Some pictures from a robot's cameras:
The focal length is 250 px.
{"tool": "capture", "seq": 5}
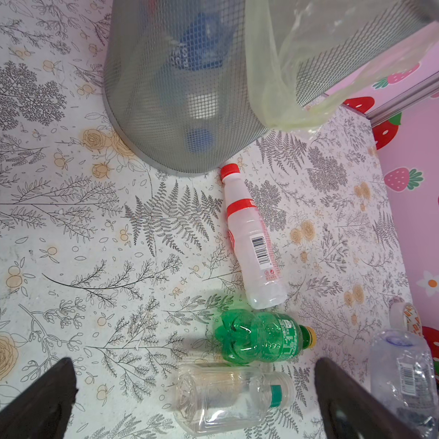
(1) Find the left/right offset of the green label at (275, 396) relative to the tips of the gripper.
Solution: 4 inches to the right
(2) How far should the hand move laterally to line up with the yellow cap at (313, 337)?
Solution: 7 inches to the right
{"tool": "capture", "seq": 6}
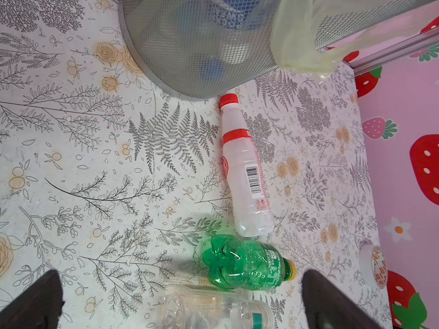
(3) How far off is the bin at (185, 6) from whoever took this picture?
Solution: Roughly 10 inches
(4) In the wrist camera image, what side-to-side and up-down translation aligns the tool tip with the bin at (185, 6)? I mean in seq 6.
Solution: 0 inches to the right, 4 inches up
